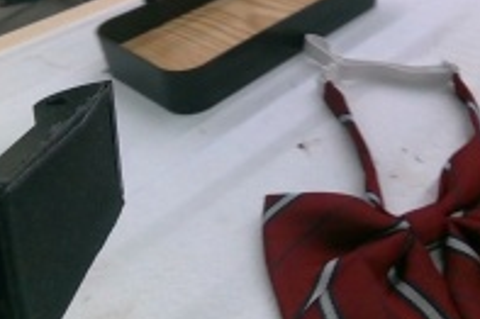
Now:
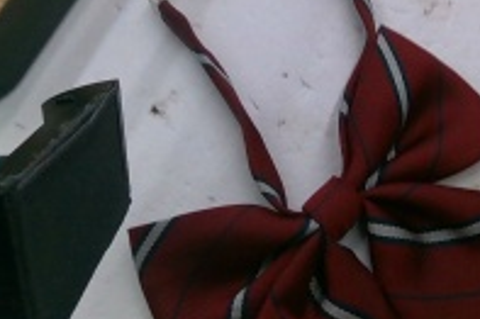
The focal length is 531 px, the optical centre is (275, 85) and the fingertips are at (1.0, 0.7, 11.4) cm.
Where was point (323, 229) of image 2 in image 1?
[411, 230]
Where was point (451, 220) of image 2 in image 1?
out of view
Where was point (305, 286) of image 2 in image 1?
[387, 268]
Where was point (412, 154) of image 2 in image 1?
out of view
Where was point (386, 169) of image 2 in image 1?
[469, 211]
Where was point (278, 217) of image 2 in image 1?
[378, 212]
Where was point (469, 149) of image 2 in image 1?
out of view
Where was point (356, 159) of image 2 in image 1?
[449, 196]
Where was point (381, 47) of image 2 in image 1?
out of view
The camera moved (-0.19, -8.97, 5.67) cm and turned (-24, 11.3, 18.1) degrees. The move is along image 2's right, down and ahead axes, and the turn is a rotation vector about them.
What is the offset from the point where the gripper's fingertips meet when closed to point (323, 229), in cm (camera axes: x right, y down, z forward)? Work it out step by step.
Same point in image 1: (411, 230)
Lens distortion: small
Without the rotation = (411, 230) rotated by (24, -11.3, -18.1) degrees = (305, -26)
Disparity in y = -26 - 229 = -255 px
Pixels from centre = -26 - 85 = -111 px
Depth = (focal length * move down - pixels from centre * move ahead) / disparity = (531 * (-8.97) - (-111) * 5.67) / (-255) = (-4763.07 - (-629.37)) / (-255) = -4133.7 / (-255) = 16.2 cm
Right of the camera = (x - centre x) * depth / focal length = (323 - 275) * 16.2 / 531 = 1.5 cm
Down from the camera = (y - centre y) * depth / focal length = (229 - 85) * 16.2 / 531 = 4.4 cm
From the fingertips = (right, down, depth) - fingertips = (1.5, 4.4, 16.2) - (1.0, 0.7, 11.4) = (0.5, 3.7, 4.8) cm
Between the fingers? no
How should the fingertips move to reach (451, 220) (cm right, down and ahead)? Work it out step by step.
Same point in image 1: out of view, so can't triangulate
Estimated depth ≈ 16.4 cm
Right of the camera = (x - centre x) * depth / focal length = (451 - 275) * 16.4 / 531 = 5.4 cm
Down from the camera = (y - centre y) * depth / focal length = (220 - 85) * 16.4 / 531 = 4.2 cm
From the fingertips = (right, down, depth) - fingertips = (5.4, 4.2, 16.4) - (1.0, 0.7, 11.4) = (4.4, 3.5, 5.0) cm
Between the fingers? no
